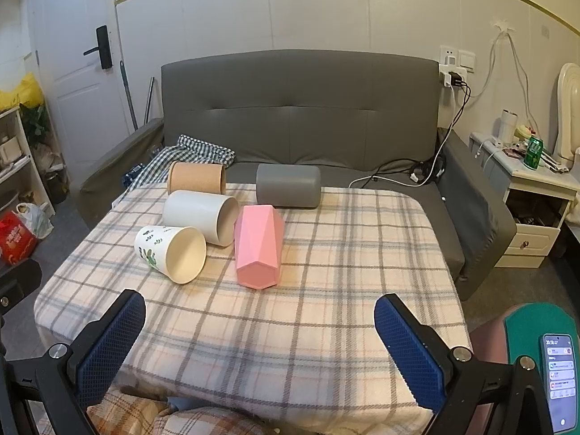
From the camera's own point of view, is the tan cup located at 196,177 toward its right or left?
Left.
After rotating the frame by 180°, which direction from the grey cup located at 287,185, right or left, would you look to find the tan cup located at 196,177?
Right.
